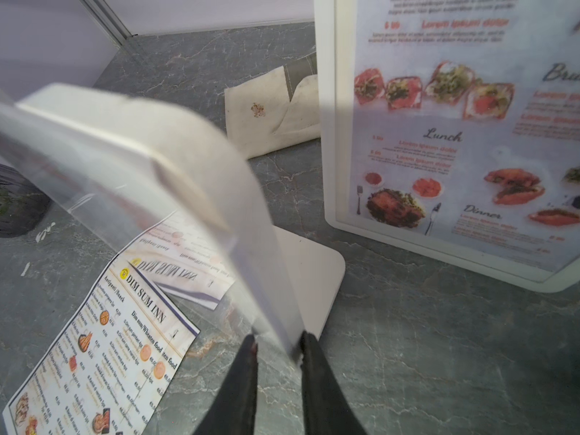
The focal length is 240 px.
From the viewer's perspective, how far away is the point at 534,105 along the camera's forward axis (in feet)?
0.36

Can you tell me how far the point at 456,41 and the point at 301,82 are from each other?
0.780ft

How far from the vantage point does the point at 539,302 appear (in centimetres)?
18.3

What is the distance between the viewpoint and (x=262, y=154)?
0.970ft

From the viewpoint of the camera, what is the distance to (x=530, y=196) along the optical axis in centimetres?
13.8

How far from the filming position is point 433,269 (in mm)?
207

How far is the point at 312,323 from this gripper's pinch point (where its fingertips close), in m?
0.12

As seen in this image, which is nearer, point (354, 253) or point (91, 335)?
point (354, 253)

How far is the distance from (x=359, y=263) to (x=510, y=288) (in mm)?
106

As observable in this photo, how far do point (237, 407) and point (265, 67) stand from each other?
39.2 cm

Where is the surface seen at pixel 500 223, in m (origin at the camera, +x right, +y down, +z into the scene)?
(0.130, 0.003, 0.158)

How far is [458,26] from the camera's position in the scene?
0.332ft

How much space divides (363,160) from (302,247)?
0.10m

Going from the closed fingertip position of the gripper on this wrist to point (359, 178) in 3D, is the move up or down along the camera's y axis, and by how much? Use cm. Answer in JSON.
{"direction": "up", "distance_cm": 7.5}

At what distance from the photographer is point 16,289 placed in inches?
13.07

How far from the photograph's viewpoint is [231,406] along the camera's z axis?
61 millimetres

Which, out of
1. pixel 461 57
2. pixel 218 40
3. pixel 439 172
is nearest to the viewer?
pixel 461 57

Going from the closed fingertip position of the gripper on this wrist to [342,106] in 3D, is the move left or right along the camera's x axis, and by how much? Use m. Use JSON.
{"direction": "right", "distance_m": 0.036}

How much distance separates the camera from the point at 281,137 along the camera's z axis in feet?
0.96

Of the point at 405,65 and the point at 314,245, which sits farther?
the point at 314,245

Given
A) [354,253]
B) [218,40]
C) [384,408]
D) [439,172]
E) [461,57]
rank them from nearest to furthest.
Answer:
[461,57], [439,172], [384,408], [354,253], [218,40]

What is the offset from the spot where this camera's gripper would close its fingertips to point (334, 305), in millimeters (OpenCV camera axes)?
(43, 23, 119)

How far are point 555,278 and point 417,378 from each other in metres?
0.11

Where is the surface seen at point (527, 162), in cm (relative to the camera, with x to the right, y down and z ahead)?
(11.7, -2.6, 12.7)

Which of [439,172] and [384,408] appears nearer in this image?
[439,172]

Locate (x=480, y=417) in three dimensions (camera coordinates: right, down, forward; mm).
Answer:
(124, 122, 169)

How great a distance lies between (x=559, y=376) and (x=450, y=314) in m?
0.06
